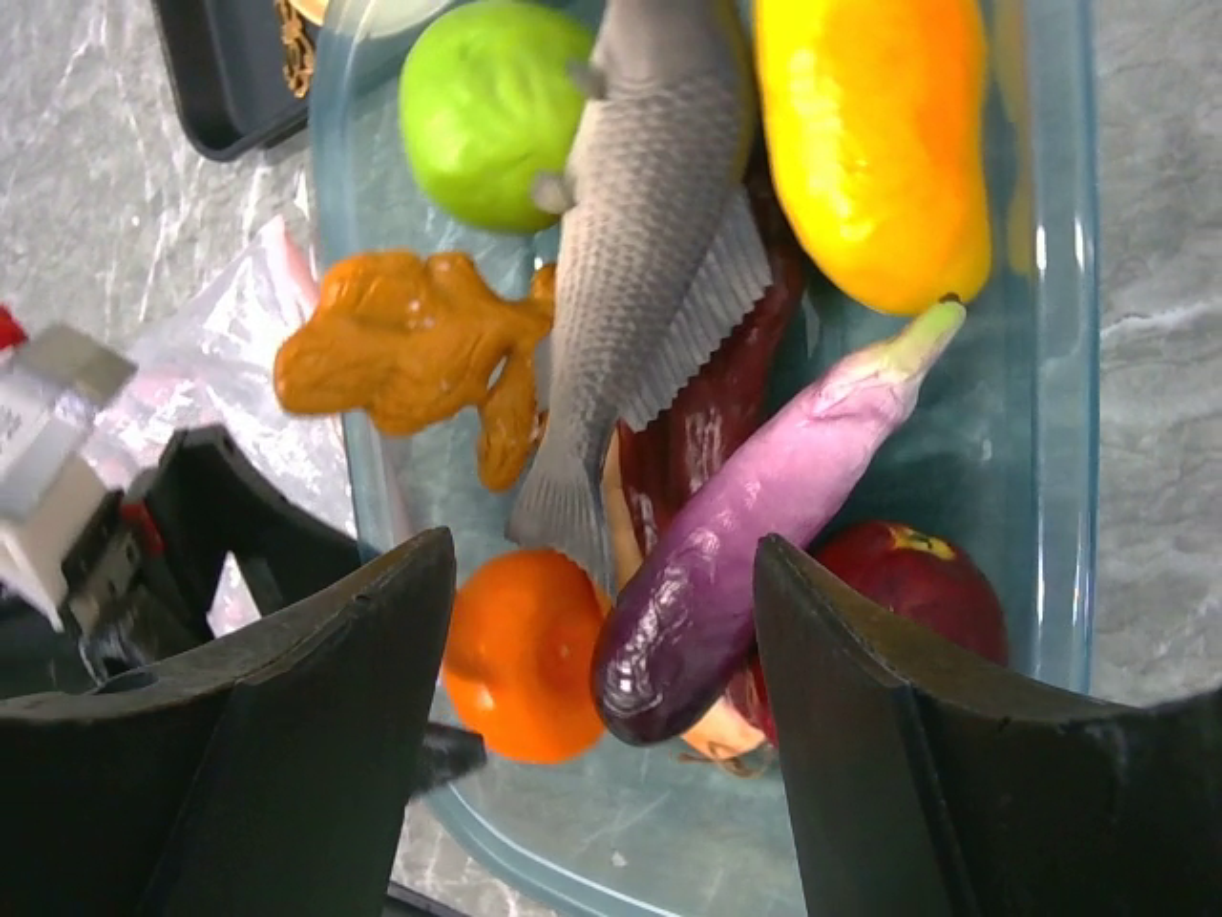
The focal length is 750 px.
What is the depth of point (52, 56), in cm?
52.0
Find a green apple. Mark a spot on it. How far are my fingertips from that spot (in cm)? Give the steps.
Where the fingertips would meet: pixel (598, 548), depth ≈ 14.9 cm
Green apple: pixel (493, 111), depth ≈ 24.6 cm
Forward = object depth - fingertip depth = 24.6 - 14.9 = 9.7 cm
Right of the fingertips ≈ -3.8 cm
Down from the fingertips ≈ -13.2 cm
Total distance = √(forward² + right² + down²) = √(9.7² + (-3.8)² + (-13.2)²) = 16.8 cm
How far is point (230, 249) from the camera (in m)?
0.451
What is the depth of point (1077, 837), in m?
0.046
